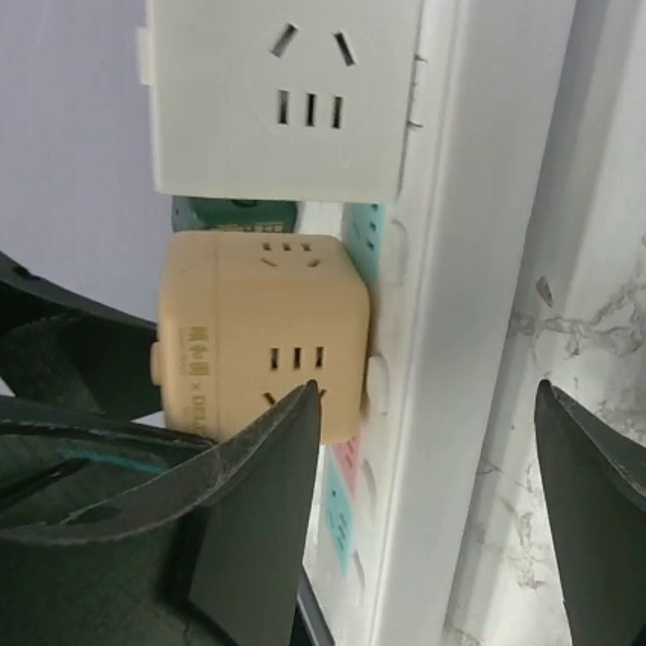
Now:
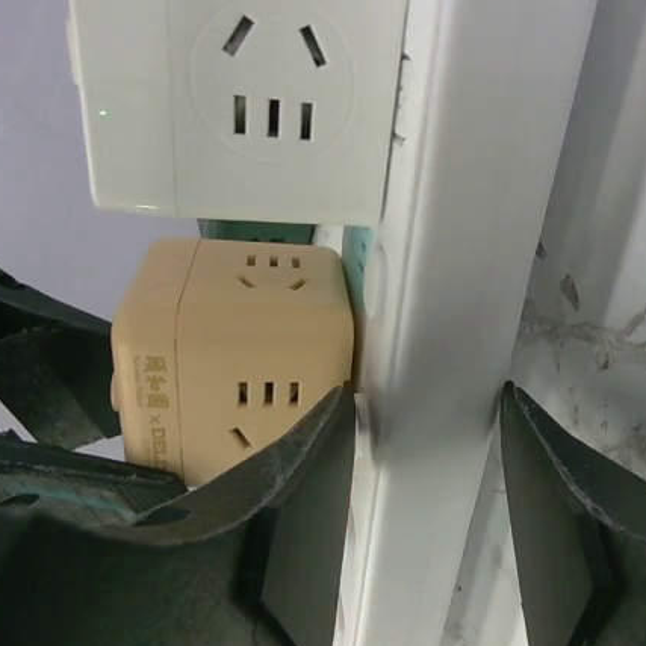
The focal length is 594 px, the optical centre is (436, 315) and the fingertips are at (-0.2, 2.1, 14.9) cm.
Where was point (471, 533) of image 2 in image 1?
[469, 514]
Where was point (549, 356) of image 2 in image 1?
[527, 347]
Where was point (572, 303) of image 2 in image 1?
[546, 300]
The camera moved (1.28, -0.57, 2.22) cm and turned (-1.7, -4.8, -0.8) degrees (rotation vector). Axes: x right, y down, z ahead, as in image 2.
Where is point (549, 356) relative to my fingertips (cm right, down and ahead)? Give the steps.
In image 1: (527, 347)
Lens distortion: small
Corrected for the turn = (527, 347) rotated by (1.7, 4.8, 0.8) degrees = (578, 331)
Parallax in x = 578 - 549 = 29 px
Pixels from centre = 578 - 436 = 142 px
Depth = (focal length * move right - pixels from centre * move ahead) / parallax = (594 * 1.28 - 142 * 2.22) / 29 = (760.32 - 315.24) / 29 = 445.08 / 29 = 15.3 cm
Right of the camera = (x - centre x) * depth / focal length = (549 - 436) * 15.3 / 594 = 2.9 cm
Down from the camera = (y - centre y) * depth / focal length = (356 - 315) * 15.3 / 594 = 1.1 cm
From the fingertips = (right, down, depth) - fingertips = (2.9, 1.1, 15.3) - (-0.2, 2.1, 14.9) = (3.1, -1.0, 0.4) cm
If I closed now, would that point be between the fingertips? maybe
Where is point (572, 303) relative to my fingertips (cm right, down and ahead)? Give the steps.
In image 1: (546, 300)
Lens distortion: small
Corrected for the turn = (546, 300) rotated by (1.7, 4.8, 0.8) degrees = (599, 284)
Parallax in x = 599 - 572 = 27 px
Pixels from centre = 599 - 436 = 163 px
Depth = (focal length * move right - pixels from centre * move ahead) / parallax = (594 * 1.28 - 163 * 2.22) / 27 = (760.32 - 361.86) / 27 = 398.46 / 27 = 14.8 cm
Right of the camera = (x - centre x) * depth / focal length = (572 - 436) * 14.8 / 594 = 3.4 cm
Down from the camera = (y - centre y) * depth / focal length = (303 - 315) * 14.8 / 594 = -0.3 cm
From the fingertips = (right, down, depth) - fingertips = (3.4, -0.3, 14.8) - (-0.2, 2.1, 14.9) = (3.6, -2.4, -0.1) cm
If I closed now, would that point be between the fingertips? no
